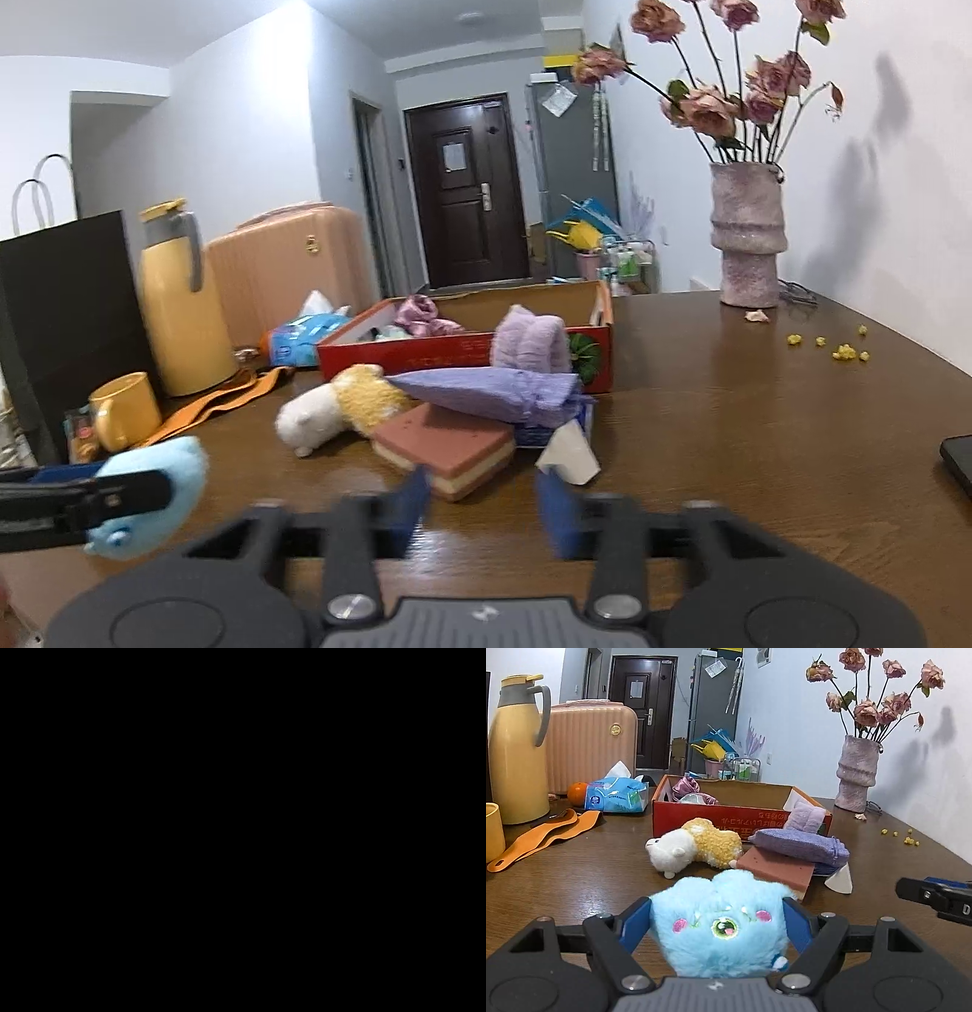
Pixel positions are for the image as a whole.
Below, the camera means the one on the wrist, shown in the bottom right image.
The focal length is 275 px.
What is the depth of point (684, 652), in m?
4.07
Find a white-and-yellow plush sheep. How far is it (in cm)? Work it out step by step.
Pixel: (694, 847)
Opposite edges: (648, 853), (740, 838)
Size in pixels = sqrt((740 - 648)**2 + (853 - 838)**2) = 93 px
Physical size ~ 13.1 cm
Depth = focal length * physical size / size in pixels = 275 * 13.1 / 93 = 38.7 cm
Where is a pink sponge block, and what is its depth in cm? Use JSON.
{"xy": [777, 871], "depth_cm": 35.3}
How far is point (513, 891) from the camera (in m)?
0.28
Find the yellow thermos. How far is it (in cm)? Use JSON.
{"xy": [518, 752], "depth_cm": 41.8}
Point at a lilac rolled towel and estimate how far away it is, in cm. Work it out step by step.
Pixel: (804, 818)
Opposite edges: (790, 813), (821, 825)
Size in pixels = sqrt((821 - 790)**2 + (825 - 813)**2) = 33 px
Physical size ~ 5.3 cm
Depth = focal length * physical size / size in pixels = 275 * 5.3 / 33 = 44.2 cm
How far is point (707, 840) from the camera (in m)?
0.39
